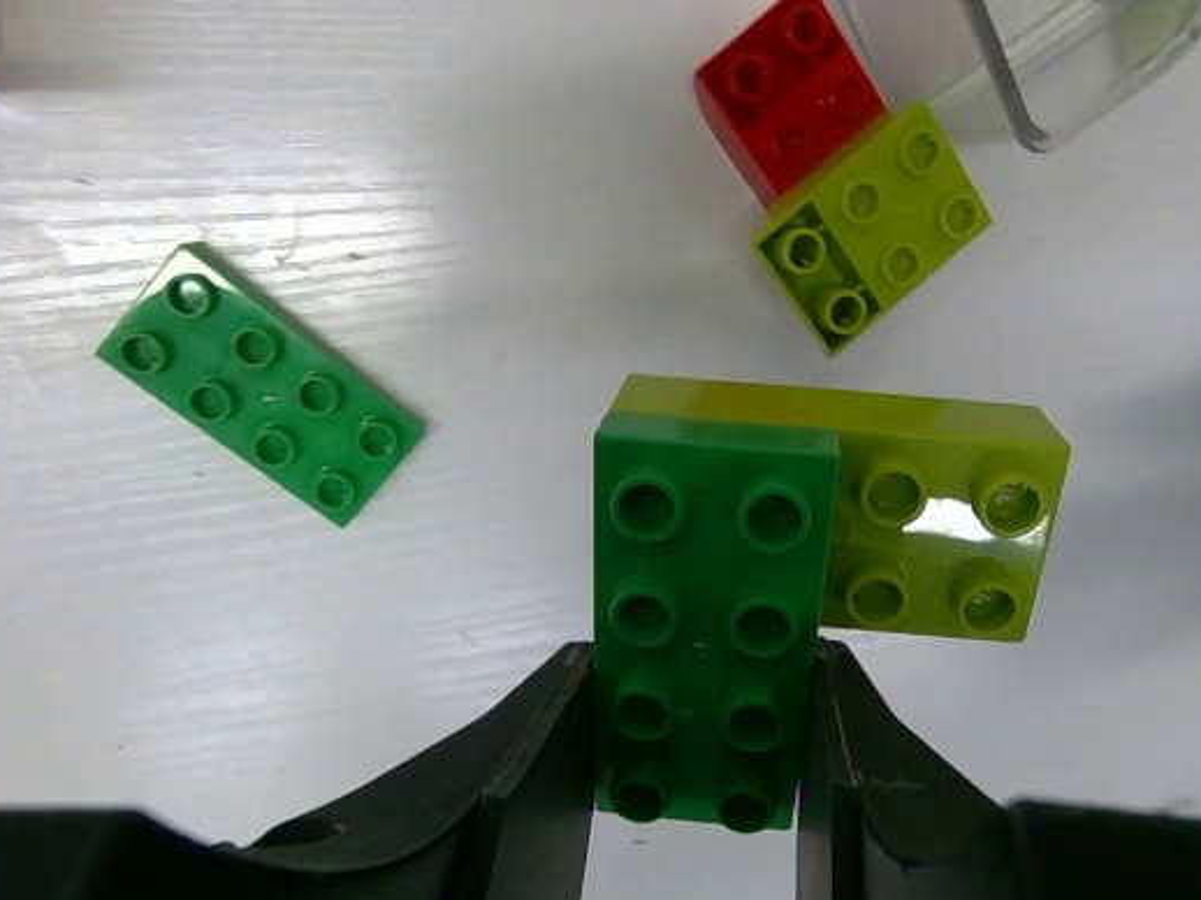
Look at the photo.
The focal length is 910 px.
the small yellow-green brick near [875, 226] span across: 3.1 cm
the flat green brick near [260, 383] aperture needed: 3.3 cm
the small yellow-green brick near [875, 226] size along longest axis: 4.6 cm
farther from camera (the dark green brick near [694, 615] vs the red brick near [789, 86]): The red brick
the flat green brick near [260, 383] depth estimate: 20.3 cm
